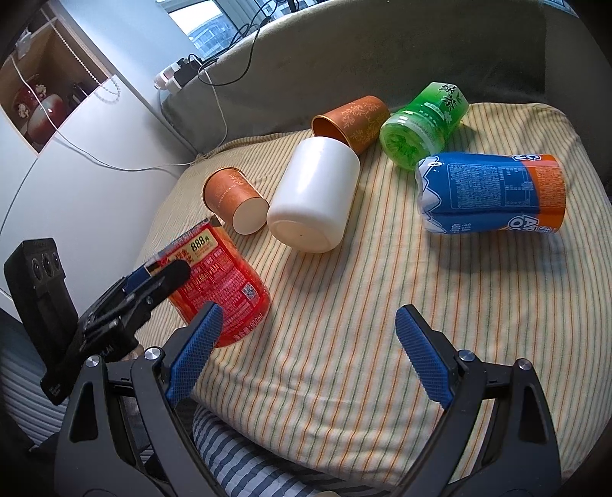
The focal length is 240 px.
- If the green cut bottle at pixel <417, 132> slid steadily rightward across the picture while the white cup at pixel <311, 202> stayed put, would their side-to-side gap shrink at first? Return JSON.
- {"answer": "no"}
- Would the horizontal pixel coordinate of the centre be larger than that of the green cut bottle at pixel <417, 132>? Return JSON.
- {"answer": "no"}
- If this photo were rotated 180 degrees, which would then sit nearer the bottom edge, the copper paper cup at pixel <355, 123> or the white cup at pixel <311, 202>? Return JSON.
- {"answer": "the copper paper cup"}
